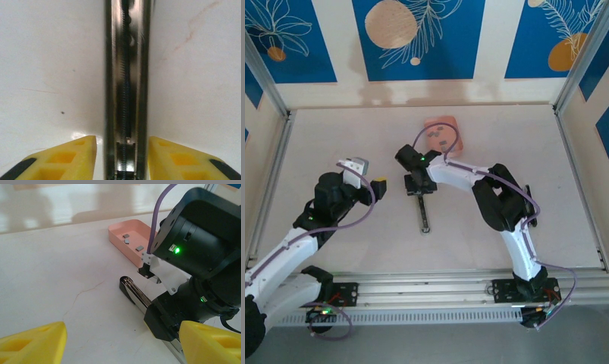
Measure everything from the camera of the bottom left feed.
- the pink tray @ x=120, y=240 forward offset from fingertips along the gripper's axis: 344 mm
